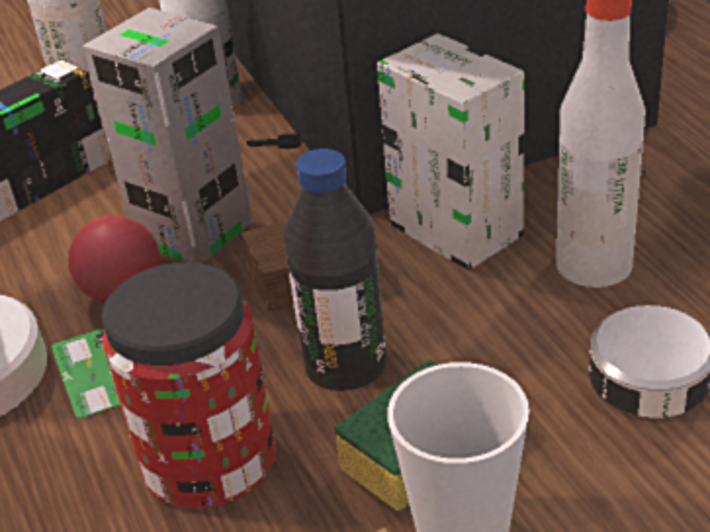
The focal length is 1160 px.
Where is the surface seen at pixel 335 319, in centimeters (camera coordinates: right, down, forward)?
(-1.3, 3.6, 77.4)

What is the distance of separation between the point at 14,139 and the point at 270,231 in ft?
0.794

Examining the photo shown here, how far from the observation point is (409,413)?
66.8 cm

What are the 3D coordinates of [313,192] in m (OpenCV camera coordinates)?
(-0.025, -0.045, 0.734)

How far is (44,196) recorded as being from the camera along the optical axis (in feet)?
3.402

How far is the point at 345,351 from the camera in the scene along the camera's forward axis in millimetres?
791

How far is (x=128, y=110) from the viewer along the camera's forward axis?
877 mm

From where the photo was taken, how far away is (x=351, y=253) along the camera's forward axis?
74.5cm

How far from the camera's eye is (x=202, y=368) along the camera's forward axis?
2.197ft

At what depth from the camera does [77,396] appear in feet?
2.733

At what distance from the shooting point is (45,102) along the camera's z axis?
1003 mm

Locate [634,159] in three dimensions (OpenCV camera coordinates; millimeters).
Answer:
(199, -76, 818)

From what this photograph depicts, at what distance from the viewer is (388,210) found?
98.2 cm
